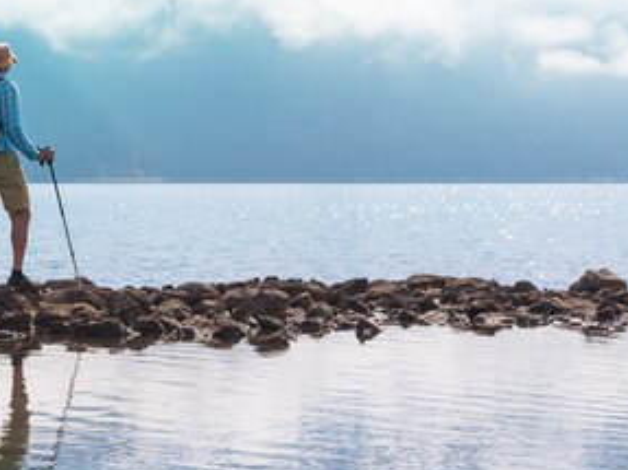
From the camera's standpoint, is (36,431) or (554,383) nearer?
(36,431)

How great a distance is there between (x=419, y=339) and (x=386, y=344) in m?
1.15

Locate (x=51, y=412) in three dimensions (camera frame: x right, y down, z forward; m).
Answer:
(-2.57, 1.74, 18.34)

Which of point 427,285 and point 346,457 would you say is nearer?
point 346,457

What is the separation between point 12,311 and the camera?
2805cm

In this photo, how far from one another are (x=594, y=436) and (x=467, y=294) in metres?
20.3

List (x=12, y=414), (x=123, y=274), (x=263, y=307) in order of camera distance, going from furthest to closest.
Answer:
(x=123, y=274), (x=263, y=307), (x=12, y=414)

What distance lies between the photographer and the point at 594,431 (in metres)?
18.0

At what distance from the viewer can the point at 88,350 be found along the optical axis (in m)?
25.1

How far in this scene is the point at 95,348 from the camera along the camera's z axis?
25543mm

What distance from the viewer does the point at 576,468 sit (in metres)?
15.5

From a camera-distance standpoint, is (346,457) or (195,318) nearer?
(346,457)

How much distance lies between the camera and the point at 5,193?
28.1m

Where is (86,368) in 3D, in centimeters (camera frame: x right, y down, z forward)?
(-275, 161, 2263)

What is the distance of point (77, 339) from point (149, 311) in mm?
3087

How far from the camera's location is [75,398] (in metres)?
19.5

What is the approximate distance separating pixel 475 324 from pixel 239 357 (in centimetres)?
812

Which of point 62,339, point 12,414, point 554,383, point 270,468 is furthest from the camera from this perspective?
point 62,339

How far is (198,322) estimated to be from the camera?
2950 cm

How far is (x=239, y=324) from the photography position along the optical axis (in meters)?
29.5

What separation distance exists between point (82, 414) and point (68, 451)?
2407 millimetres

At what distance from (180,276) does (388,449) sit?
4889 cm

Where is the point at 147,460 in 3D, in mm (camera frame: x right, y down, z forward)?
(-1370, 1856, 15477)
